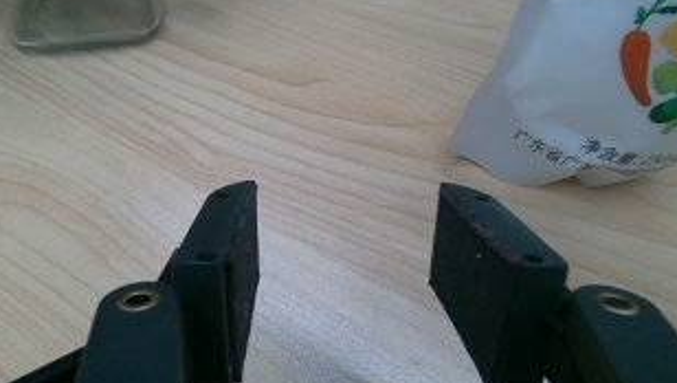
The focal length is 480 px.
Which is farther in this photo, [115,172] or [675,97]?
[115,172]

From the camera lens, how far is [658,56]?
13.5 cm

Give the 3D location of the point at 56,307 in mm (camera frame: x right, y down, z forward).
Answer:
(-81, 33, 131)

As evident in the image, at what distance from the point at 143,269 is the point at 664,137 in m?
0.163

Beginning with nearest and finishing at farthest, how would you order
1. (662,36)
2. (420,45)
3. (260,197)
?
(662,36) < (260,197) < (420,45)

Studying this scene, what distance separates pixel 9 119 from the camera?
181 millimetres

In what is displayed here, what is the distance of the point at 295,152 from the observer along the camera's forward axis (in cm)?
18.4

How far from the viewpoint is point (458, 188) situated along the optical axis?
0.104m

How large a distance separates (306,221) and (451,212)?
0.073 m

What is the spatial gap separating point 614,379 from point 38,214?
0.535 feet

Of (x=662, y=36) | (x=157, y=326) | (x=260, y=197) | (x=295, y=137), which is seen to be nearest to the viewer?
(x=157, y=326)

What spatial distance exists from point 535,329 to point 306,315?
75mm

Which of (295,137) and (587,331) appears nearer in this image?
(587,331)

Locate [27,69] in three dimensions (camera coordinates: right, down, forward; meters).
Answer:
(-0.139, -0.055, 0.205)

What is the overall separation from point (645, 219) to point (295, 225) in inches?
4.95

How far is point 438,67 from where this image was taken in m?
0.234

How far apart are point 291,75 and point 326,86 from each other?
0.017 meters

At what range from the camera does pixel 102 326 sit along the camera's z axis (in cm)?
6.1

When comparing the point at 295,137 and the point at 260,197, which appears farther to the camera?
the point at 295,137

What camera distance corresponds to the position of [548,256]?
0.076 m

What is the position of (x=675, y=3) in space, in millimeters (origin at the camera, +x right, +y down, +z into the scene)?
(84, -47, 126)

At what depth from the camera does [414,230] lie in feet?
0.537

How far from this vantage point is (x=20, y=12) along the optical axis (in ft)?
0.630
